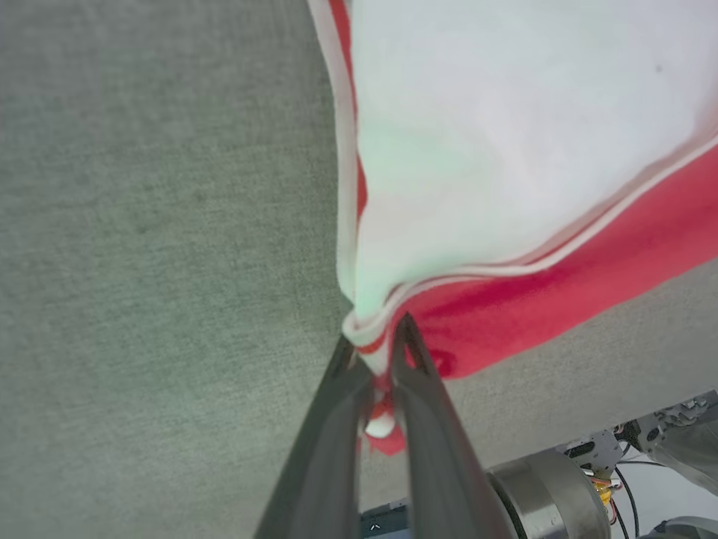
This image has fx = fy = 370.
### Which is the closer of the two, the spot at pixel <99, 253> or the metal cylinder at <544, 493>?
spot at pixel <99, 253>

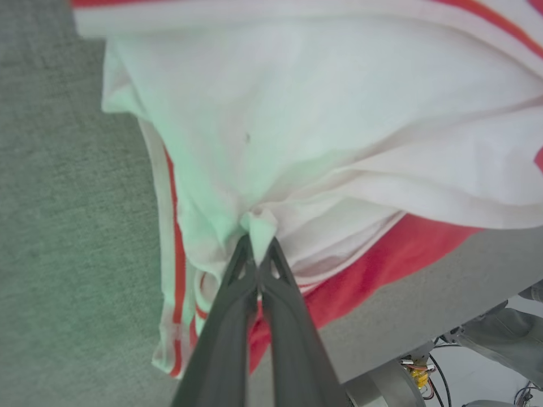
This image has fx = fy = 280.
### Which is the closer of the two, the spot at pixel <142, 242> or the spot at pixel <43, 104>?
spot at pixel <43, 104>

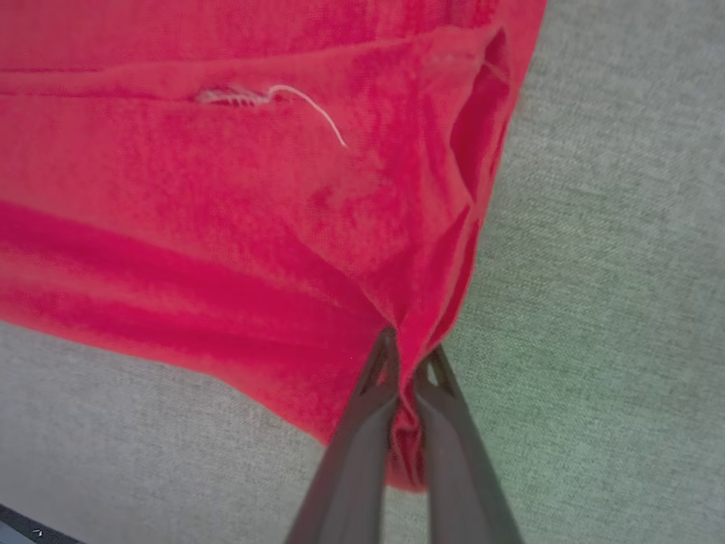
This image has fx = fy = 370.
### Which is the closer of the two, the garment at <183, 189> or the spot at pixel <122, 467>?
garment at <183, 189>

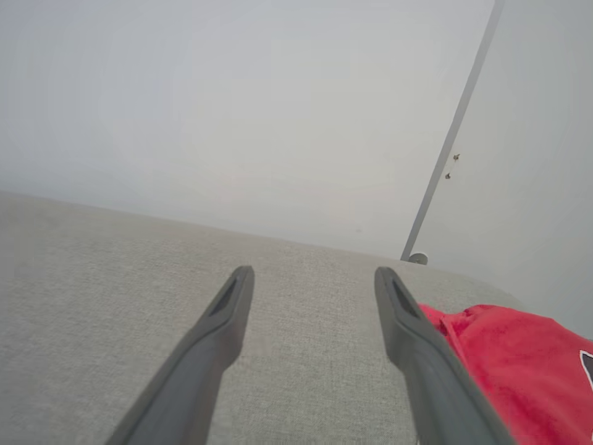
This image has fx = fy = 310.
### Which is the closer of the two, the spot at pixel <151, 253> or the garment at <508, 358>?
garment at <508, 358>

